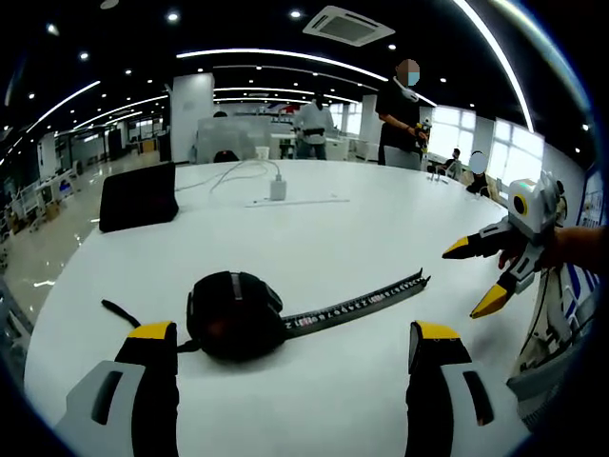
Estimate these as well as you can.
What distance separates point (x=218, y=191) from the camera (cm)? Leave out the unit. 58.3
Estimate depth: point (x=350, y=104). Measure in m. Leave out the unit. 5.231
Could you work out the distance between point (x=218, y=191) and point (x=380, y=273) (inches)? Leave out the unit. 20.2
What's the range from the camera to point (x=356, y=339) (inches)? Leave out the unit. 8.0
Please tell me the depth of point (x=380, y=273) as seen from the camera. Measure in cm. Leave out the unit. 30.7
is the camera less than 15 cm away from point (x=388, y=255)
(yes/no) No
